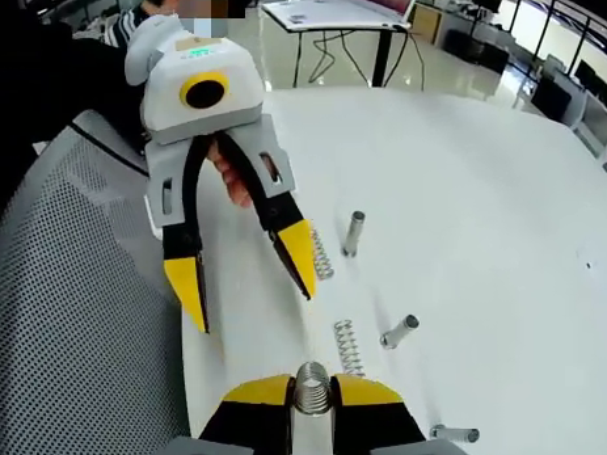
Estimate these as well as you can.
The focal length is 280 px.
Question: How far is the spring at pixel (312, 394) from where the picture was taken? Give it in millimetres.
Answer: 106 millimetres

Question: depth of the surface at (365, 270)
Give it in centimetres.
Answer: 26.9 centimetres

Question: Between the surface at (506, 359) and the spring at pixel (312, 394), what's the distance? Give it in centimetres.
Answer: 23.5 centimetres

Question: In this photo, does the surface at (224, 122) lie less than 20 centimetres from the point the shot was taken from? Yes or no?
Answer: Yes

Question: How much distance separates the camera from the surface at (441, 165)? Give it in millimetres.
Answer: 382 millimetres

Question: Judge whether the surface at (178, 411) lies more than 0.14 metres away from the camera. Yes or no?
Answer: Yes

